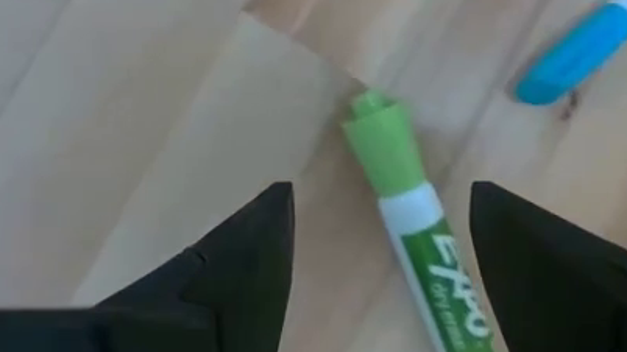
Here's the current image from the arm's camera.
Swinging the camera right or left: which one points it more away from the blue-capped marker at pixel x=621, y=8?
Left.

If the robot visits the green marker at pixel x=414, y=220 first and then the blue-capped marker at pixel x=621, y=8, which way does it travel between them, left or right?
Right.

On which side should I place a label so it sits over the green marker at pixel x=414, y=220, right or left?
Right.

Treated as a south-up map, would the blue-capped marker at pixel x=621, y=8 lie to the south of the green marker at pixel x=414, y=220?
Yes.

